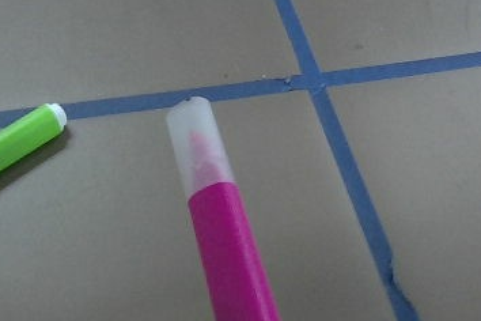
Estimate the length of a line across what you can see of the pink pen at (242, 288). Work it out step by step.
Real size ≈ 1.5 cm
Edge pixels: (210, 298), (266, 282)
Size in the image = √((266 - 210)² + (298 - 282)²) = 58 px
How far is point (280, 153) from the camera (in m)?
0.311
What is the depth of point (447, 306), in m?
0.274
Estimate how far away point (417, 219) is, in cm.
29.6
